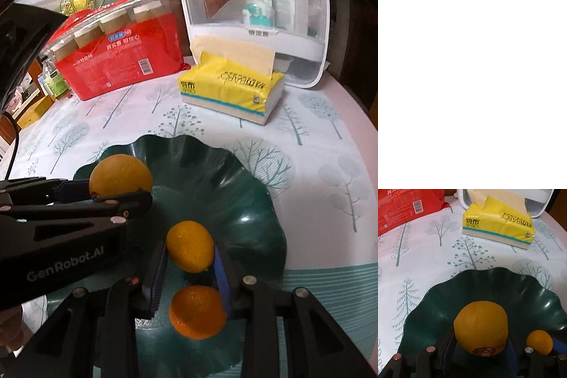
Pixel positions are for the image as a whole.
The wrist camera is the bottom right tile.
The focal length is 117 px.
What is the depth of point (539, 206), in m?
0.223
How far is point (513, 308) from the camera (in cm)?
15.1
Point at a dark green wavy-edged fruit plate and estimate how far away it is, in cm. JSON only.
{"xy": [517, 283], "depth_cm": 15.1}
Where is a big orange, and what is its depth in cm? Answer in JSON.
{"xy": [480, 326], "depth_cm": 9.0}
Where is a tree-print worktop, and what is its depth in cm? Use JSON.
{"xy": [383, 263], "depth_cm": 16.8}
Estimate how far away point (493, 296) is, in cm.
15.1
